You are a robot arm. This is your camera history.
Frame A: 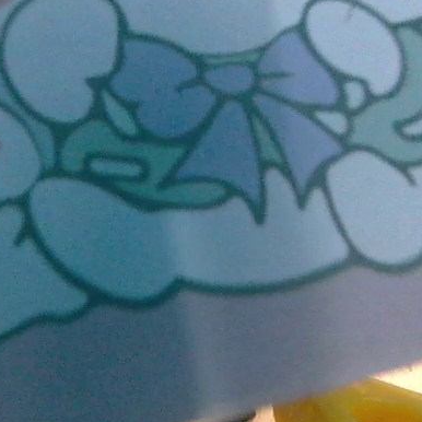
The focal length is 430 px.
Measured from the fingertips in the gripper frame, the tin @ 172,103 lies 0.000 m to the right, 0.065 m up and 0.031 m back.
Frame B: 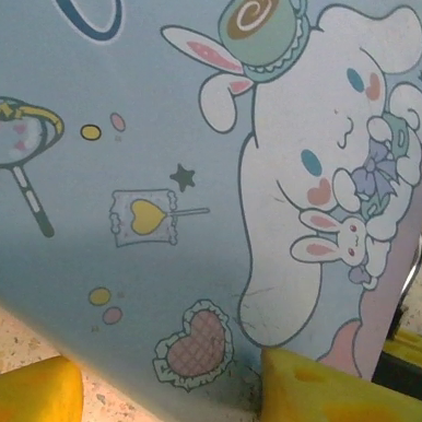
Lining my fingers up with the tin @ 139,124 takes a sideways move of 0.006 m to the left.
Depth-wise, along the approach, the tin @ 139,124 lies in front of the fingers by 0.025 m.
